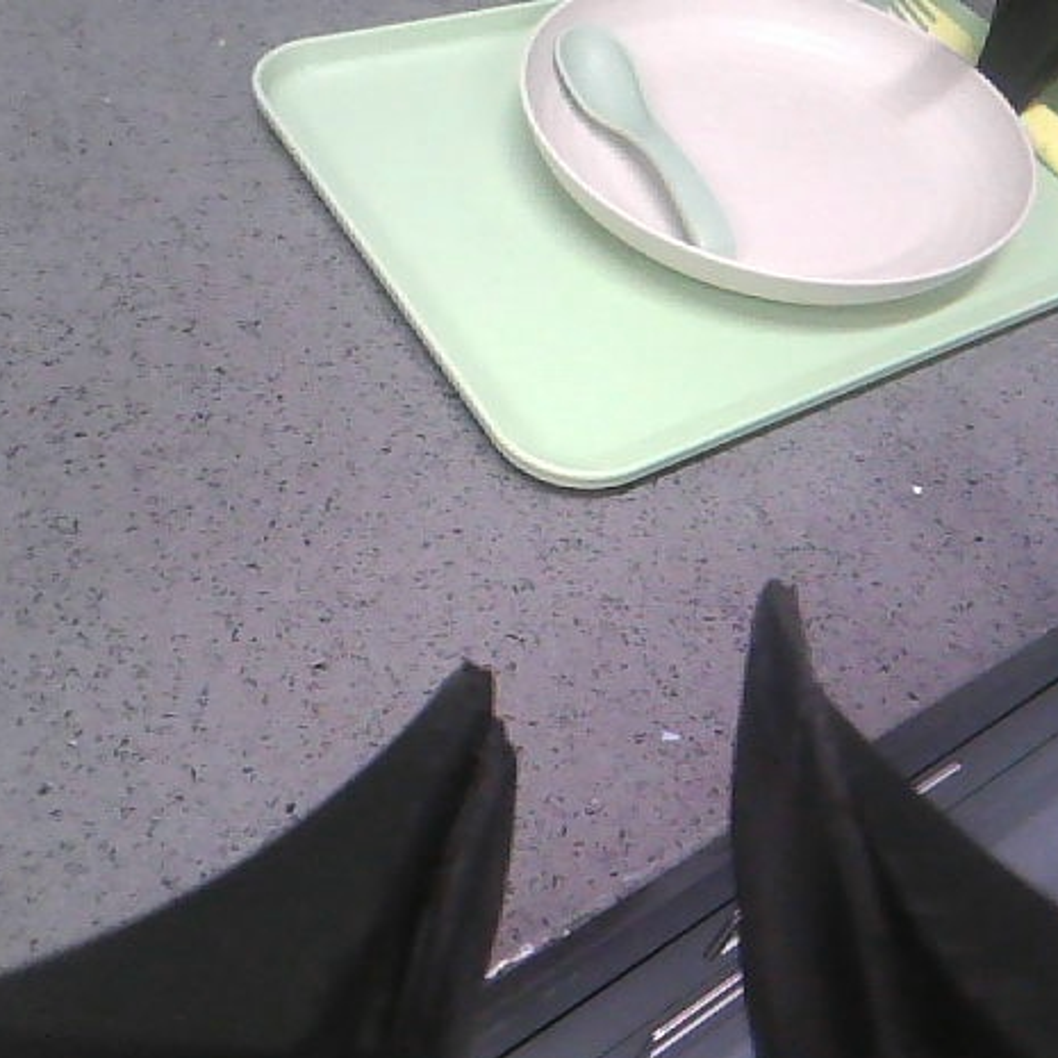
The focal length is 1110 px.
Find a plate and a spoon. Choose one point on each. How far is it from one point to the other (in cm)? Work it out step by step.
Plate: pixel (865, 164), depth ≈ 50.9 cm
Spoon: pixel (592, 62), depth ≈ 49.2 cm
Offset across the image ≈ 12.9 cm
Depth offset = 50.9 − 49.2 = 1.7 cm
Straight-line distance = √(offset across the image² + depth offset²) = √(12.9² + 1.7²) = 13.0 cm
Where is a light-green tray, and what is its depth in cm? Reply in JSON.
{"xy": [604, 365], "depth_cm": 40.5}
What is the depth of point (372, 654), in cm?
32.1
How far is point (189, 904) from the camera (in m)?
0.073
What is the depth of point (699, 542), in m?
0.365
